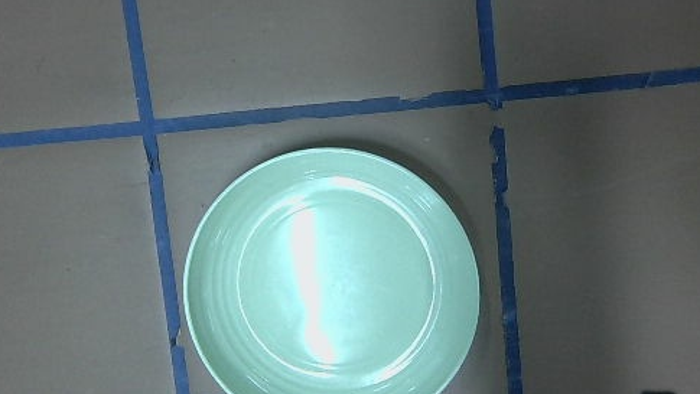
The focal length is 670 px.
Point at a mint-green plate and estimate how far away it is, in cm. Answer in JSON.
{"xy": [331, 292], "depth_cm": 48.1}
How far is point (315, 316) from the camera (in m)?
0.484
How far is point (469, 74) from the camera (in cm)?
46.1
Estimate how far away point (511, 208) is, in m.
0.471
